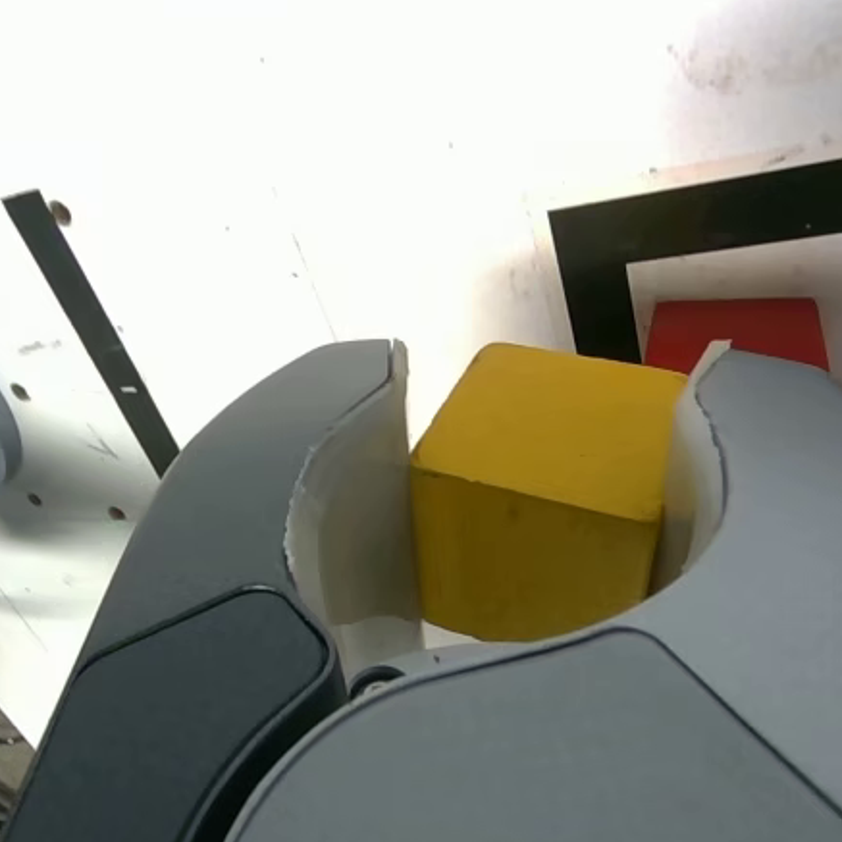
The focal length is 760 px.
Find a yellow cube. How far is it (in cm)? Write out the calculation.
Location: (550, 492)
Endpoints: (411, 478), (661, 517)
Span in the image = √((661 - 411)² + (517 - 478)²) = 253 px
Actual span ≈ 3.7 cm
Distance from the camera = focal length × actual span / span in the image = 760 × 3.7 / 253 = 11.1 cm
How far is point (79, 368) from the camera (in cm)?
30.4
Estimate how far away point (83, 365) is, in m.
0.302
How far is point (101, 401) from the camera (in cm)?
31.1
